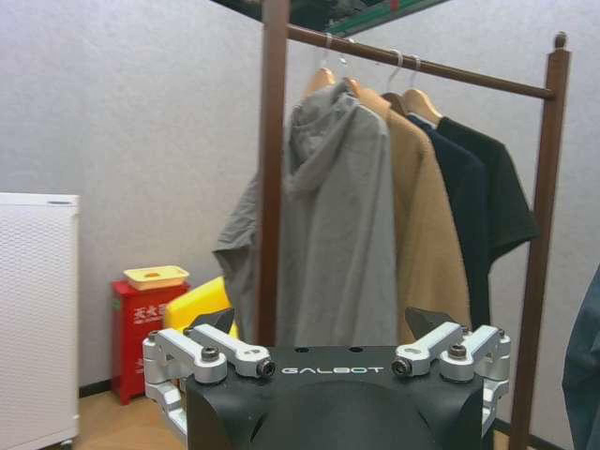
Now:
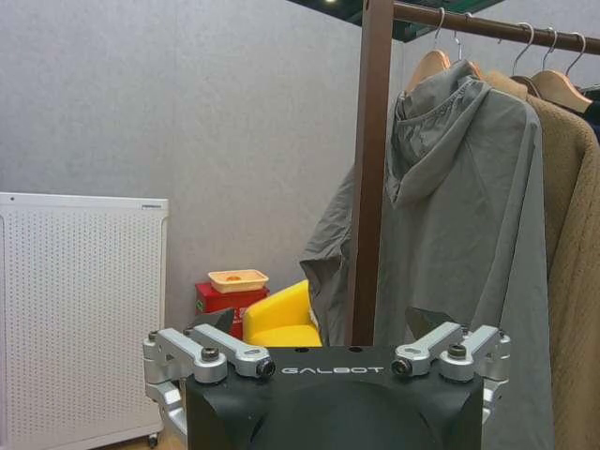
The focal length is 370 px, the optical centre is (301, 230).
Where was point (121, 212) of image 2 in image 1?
[24, 209]
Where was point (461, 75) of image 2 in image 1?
[340, 91]
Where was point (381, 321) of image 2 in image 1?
[284, 299]
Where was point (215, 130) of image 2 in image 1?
[128, 124]
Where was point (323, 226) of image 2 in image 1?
[235, 218]
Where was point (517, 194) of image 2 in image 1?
[373, 188]
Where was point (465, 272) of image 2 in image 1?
[343, 251]
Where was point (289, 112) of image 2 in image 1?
[206, 108]
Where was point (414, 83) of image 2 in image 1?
[305, 96]
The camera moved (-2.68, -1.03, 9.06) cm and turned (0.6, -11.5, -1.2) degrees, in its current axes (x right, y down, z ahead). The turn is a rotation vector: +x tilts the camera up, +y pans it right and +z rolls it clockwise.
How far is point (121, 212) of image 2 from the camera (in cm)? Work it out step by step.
In image 1: (24, 209)
Lens distortion: small
Corrected for the turn = (24, 209) rotated by (-0.6, 11.5, 1.2) degrees = (126, 211)
Shift in x = 126 − 121 = 5 px, too small to triangulate
Depth ≈ 140.6 cm
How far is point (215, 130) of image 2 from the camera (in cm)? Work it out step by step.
In image 1: (128, 124)
Lens distortion: small
Corrected for the turn = (128, 124) rotated by (-0.6, 11.5, 1.2) degrees = (214, 133)
Shift in y = 133 − 130 = 3 px, too small to triangulate
Depth ≈ 194.7 cm
